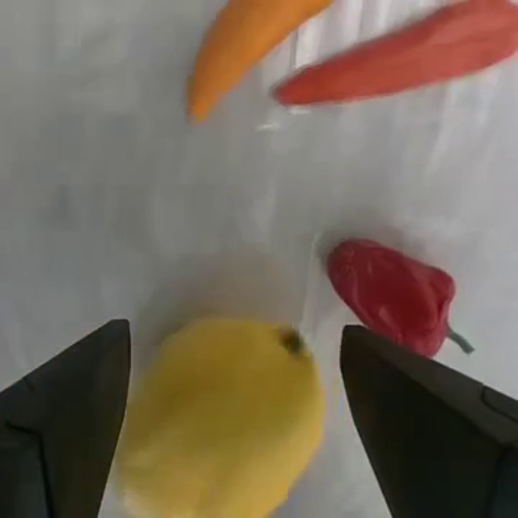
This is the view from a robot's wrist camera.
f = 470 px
L/R offset to the yellow fruit at pixel [228, 417] from the tips? Reply in plain English. Answer: The TCP must translate sideways to align with the yellow fruit at pixel [228, 417], by 0.4cm to the left.
the red berry at pixel [397, 295] relative to the jaws, all three axes please
Reply in plain English. Answer: Using the gripper's own axes, the move from the fingertips to the red berry at pixel [397, 295] is 4.0cm to the right, 0.6cm up and 1.2cm forward.
Where is the yellow fruit at pixel [228, 417] vertically relative to where my hand is pointing, in the wrist camera image? Reply in plain English. Answer: In the gripper's frame, the yellow fruit at pixel [228, 417] sits relative to its pointing line, up or down, at 1.7cm down.
Camera-to-yellow fruit at pixel [228, 417] range? Reply in plain English. Answer: In camera coordinates, the yellow fruit at pixel [228, 417] has a depth of 10.9cm.
